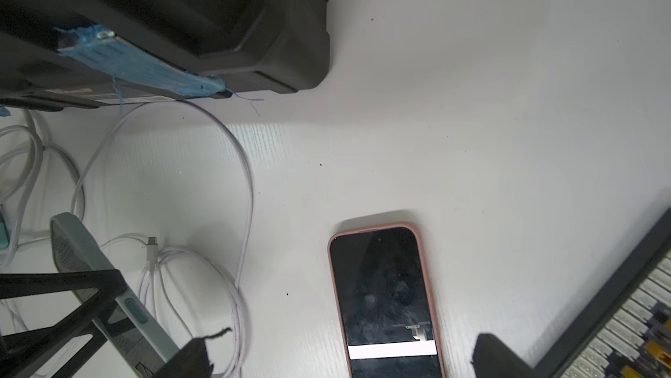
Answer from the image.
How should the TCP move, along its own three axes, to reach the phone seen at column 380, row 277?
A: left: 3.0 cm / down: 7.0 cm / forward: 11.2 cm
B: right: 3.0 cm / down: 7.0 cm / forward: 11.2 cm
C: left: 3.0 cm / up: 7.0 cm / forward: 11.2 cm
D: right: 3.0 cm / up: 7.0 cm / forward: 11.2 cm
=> B
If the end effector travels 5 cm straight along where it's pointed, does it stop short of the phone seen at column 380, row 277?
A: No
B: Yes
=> B
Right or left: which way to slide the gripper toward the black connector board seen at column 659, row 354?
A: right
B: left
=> A
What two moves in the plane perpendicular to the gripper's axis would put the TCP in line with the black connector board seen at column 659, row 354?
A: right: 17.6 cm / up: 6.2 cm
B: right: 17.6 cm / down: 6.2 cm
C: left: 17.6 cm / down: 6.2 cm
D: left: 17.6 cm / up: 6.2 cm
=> B
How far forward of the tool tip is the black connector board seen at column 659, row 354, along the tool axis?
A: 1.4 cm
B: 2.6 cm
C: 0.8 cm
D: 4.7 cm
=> D
